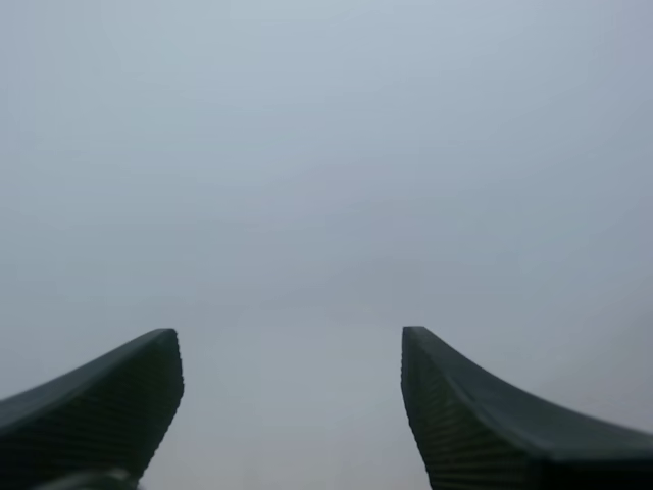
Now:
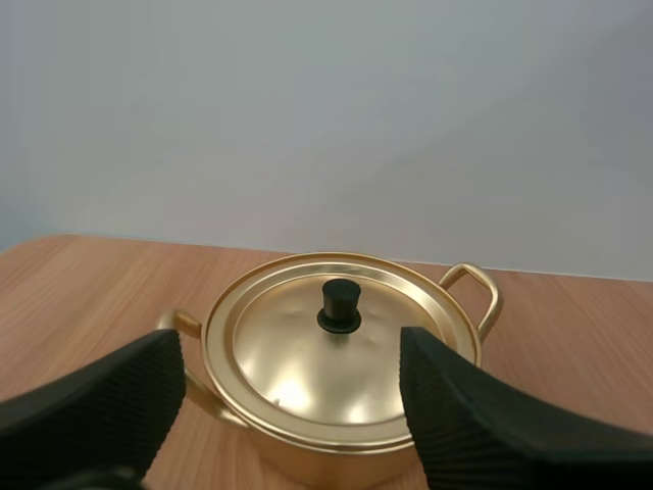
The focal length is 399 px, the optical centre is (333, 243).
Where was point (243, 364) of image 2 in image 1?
out of view
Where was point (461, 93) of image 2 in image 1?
[481, 355]
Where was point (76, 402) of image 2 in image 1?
on the gripper
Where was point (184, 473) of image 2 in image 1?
out of view
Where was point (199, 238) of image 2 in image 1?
out of view
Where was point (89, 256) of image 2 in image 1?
out of view
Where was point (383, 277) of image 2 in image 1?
out of view
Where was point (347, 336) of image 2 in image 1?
out of view
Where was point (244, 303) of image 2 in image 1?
out of view
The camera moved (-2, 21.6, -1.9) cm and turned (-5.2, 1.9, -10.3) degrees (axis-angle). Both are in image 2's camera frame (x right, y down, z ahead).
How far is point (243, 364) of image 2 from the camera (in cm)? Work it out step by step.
In image 1: out of view, so can't triangulate
Depth by eye ≈ 20.4 cm
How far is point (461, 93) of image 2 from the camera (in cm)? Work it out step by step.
In image 1: (481, 355)
Lens distortion: small
Without the rotation = (481, 355) rotated by (5.2, -1.9, 10.3) degrees = (445, 338)
Shift in y = 338 − 93 = 245 px
Pixels from centre = 338 − 243 = 95 px
Depth = (focal length × move down − pixels from centre × move ahead) ÷ shift = (399 × 21.6 − 95 × (-1.9)) ÷ 245 = (8618.4 − (-180.5)) ÷ 245 = 8798.9 ÷ 245 = 35.9 cm
